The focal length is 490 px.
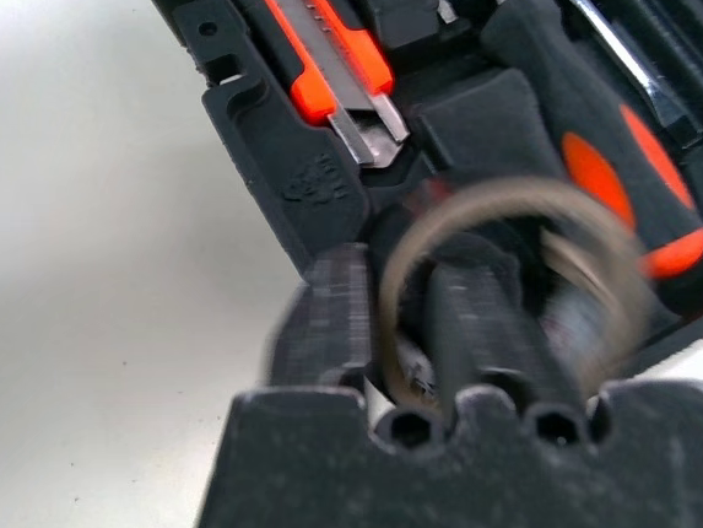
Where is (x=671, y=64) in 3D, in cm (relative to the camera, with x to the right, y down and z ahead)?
(9.7, -6.0, 14.3)

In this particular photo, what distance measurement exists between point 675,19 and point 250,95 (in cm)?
12.8

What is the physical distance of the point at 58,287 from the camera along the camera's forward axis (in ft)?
0.425

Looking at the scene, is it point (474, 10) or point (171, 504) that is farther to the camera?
point (474, 10)

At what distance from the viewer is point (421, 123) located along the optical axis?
12.7 centimetres

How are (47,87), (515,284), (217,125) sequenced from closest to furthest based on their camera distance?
(515,284) < (217,125) < (47,87)

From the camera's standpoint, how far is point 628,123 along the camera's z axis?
12.6 centimetres

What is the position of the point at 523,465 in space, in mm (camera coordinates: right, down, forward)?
(18, 21, 52)

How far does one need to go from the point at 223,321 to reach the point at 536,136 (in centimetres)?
9.4

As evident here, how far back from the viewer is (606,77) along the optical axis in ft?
0.481

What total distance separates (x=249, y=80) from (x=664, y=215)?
10.9 centimetres

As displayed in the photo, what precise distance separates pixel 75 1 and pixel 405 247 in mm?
141

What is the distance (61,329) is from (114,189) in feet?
0.132

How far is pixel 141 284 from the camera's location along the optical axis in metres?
0.130

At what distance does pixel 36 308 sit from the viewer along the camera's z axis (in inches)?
5.03

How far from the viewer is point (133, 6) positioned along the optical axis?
0.154 m

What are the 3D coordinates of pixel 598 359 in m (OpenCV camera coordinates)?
(0.050, 0.019, 0.098)

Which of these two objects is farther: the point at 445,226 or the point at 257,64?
the point at 257,64

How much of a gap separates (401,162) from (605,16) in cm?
8.9

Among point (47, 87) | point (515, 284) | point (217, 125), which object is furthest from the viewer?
point (47, 87)

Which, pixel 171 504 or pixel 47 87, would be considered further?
pixel 47 87

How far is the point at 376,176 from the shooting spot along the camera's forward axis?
128 millimetres

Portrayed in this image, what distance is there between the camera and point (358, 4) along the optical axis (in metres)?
0.140
